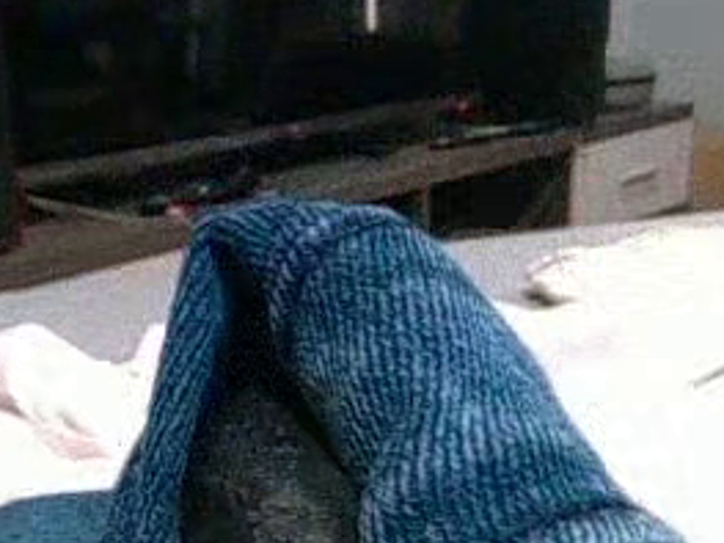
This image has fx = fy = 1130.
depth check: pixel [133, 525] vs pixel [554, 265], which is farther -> pixel [554, 265]
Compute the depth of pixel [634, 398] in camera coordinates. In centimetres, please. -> 44.2 centimeters
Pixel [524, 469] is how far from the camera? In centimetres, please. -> 6.7 centimeters
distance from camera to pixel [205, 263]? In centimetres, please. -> 9.2 centimeters
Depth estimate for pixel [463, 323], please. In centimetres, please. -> 8.0 centimeters
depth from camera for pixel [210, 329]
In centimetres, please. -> 8.8 centimeters
